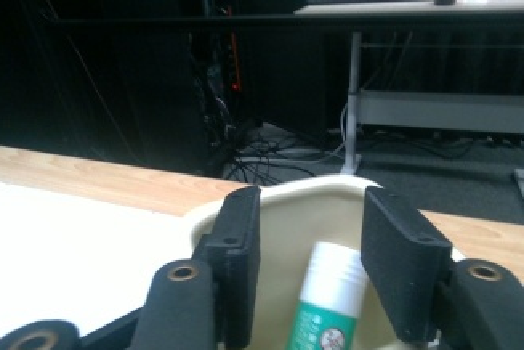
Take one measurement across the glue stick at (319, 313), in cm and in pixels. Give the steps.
True span ≈ 1.9 cm
Edge pixels: (298, 308), (354, 322)
Apparent span = √((354 - 298)² + (322 - 308)²) = 58 px
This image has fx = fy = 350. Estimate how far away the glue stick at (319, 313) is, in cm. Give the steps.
Depth = focal length × true span / apparent span = 350 × 1.9 / 58 = 11.5 cm
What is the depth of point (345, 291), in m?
0.114
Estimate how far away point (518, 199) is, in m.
1.413
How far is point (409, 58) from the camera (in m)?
1.696
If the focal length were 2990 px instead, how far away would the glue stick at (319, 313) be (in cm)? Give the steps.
Depth = focal length × true span / apparent span = 2990 × 1.9 / 58 = 97.9 cm
